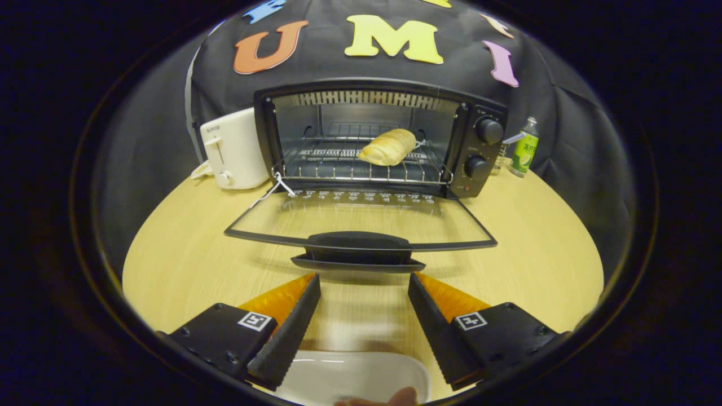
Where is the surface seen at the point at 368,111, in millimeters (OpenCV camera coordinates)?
(6, -257, 360)

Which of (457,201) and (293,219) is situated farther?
(457,201)

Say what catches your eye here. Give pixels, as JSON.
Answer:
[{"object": "door handle", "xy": [358, 248]}, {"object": "desk", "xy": [186, 253]}]

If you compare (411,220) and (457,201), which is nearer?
(411,220)

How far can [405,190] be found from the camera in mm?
245

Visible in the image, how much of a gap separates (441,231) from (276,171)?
24.3 centimetres

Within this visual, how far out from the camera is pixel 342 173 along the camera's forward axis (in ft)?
0.842

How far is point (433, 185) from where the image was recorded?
0.809 ft

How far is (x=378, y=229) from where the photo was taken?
22.3 cm

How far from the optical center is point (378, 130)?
37.7cm

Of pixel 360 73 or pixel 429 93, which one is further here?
pixel 360 73

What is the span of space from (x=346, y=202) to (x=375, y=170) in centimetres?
6.8

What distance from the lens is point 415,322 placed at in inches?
5.08

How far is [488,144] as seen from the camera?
0.188 m

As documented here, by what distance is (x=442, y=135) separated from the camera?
0.231 meters

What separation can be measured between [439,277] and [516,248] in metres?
0.138

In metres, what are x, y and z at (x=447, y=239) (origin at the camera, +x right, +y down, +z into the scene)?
(0.100, 0.041, 0.210)

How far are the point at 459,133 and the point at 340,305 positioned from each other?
0.846ft
